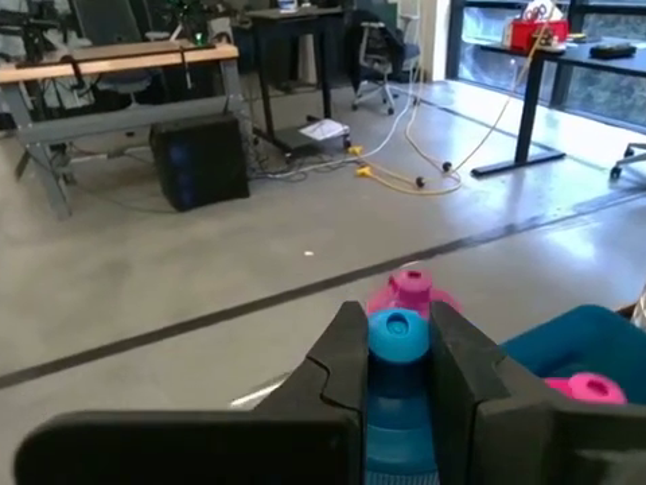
Estimate how far from the lens the blue bottle at x=395, y=364 is. 8.8 centimeters.
Which is closer to where the photo was taken from, pixel x=6, y=447 or pixel x=209, y=454? Pixel x=209, y=454.
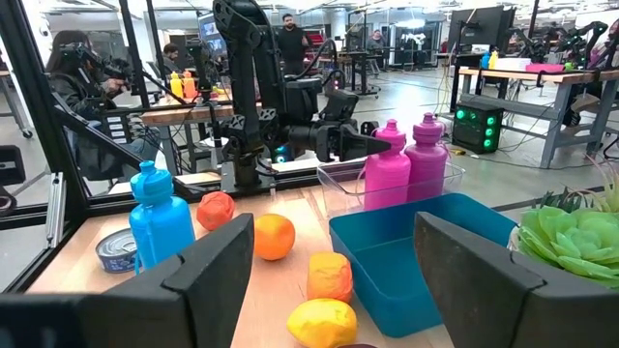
Estimate how far from the lens the pink bottles at x=387, y=169 is. 51.3 centimeters.
Which is closer to where the photo was taken from, pixel x=135, y=67 or pixel x=393, y=225? Pixel x=393, y=225.
